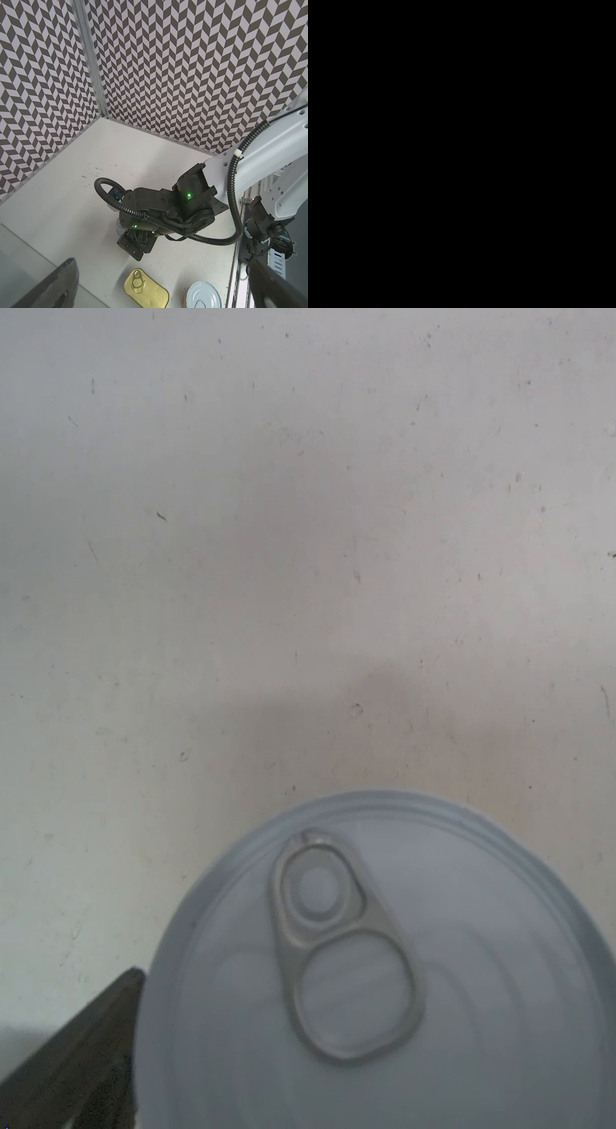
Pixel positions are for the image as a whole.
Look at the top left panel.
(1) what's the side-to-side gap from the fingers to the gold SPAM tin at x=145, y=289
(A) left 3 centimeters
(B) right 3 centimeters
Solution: A
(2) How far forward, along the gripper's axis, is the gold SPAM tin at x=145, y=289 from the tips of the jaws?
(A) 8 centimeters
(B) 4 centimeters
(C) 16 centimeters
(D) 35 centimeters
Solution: C
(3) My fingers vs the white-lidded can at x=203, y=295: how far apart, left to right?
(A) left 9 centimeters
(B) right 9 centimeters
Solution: B
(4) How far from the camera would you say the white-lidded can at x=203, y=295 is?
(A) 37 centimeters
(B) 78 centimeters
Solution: A
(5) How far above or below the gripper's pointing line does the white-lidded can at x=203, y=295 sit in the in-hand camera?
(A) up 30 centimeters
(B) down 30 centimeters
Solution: B
